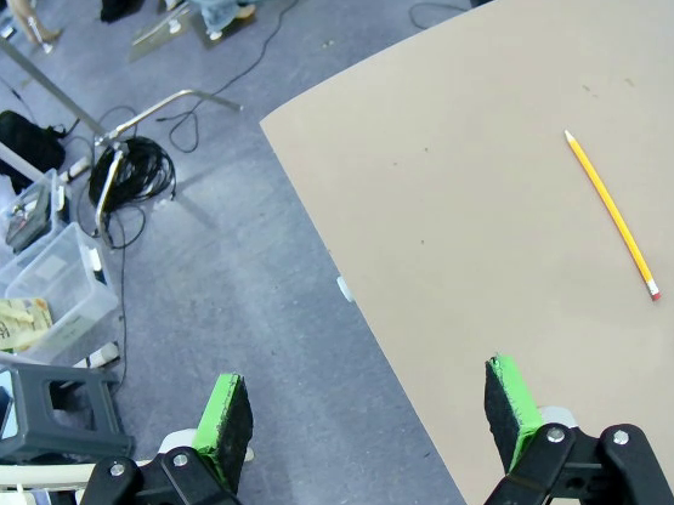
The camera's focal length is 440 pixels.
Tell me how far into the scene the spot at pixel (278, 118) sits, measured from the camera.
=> Roughly 46.8 centimeters from the viewpoint.
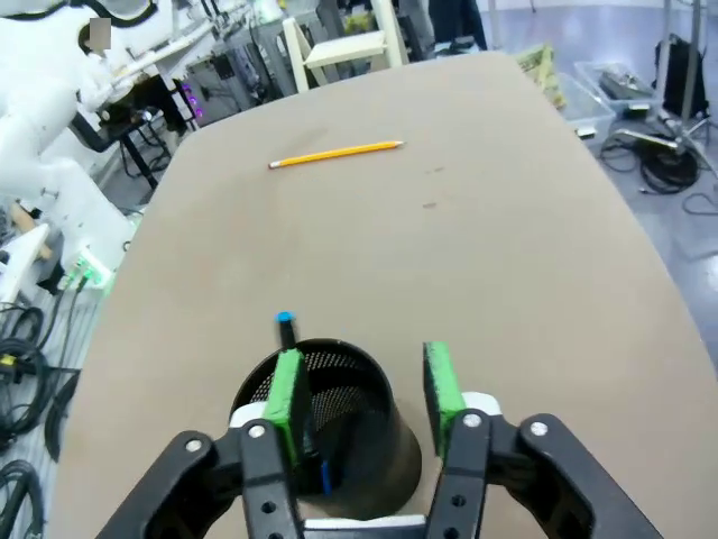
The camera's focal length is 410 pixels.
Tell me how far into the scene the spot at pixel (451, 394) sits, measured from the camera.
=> Roughly 11.7 centimeters from the viewpoint.
